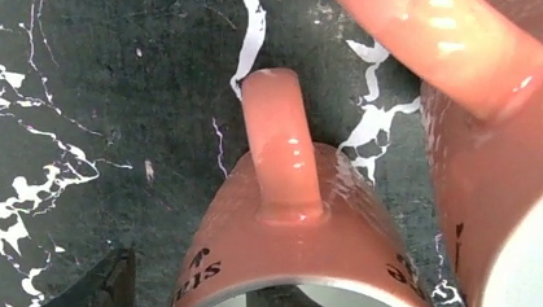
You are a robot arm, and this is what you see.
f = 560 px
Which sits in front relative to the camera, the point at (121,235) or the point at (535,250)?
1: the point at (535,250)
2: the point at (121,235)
1
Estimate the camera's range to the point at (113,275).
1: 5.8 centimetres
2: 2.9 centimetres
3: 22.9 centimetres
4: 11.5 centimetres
4
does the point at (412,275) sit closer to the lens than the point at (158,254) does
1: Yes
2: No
1
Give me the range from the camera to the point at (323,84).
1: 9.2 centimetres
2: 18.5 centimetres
2
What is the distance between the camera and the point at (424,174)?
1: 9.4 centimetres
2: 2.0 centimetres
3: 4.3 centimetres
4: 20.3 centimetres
4
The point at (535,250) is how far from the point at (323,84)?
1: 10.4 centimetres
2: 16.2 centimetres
1
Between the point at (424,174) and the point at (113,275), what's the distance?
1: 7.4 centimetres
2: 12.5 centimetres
2
